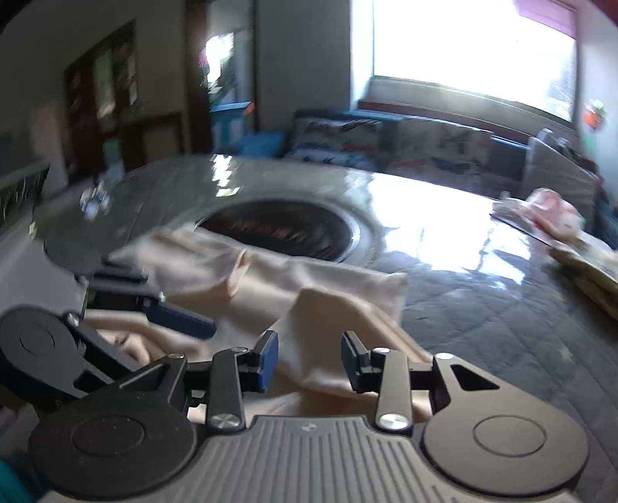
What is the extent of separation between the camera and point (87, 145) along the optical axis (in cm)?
323.8

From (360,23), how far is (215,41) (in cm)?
260.3

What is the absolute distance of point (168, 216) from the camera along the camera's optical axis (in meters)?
0.426

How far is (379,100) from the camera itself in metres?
2.156

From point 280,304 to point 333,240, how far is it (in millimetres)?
141

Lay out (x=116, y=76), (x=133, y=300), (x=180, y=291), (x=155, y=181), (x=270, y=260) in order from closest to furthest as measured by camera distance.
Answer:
(x=133, y=300)
(x=180, y=291)
(x=270, y=260)
(x=155, y=181)
(x=116, y=76)

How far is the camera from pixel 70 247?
1.160 ft

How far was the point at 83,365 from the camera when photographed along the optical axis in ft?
0.296

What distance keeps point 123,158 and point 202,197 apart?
311.6cm

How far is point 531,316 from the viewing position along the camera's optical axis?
0.232 m

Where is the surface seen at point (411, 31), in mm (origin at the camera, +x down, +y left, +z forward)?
(-2139, -933, 1820)

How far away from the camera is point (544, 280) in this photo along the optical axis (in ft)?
0.926

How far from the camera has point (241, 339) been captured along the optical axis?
8.54 inches

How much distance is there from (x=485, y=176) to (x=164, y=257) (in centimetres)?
184.4

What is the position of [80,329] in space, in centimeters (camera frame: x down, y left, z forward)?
(3.0, 11.3, 10.7)

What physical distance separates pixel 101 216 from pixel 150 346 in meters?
0.408

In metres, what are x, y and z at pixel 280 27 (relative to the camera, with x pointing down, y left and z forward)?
(-1.824, 0.216, 1.604)

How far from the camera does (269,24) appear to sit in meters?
1.612

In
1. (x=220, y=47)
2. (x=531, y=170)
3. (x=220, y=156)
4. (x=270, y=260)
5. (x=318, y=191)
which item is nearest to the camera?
(x=270, y=260)

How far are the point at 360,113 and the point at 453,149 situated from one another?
2.235 feet

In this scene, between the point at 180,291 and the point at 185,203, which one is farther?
the point at 185,203
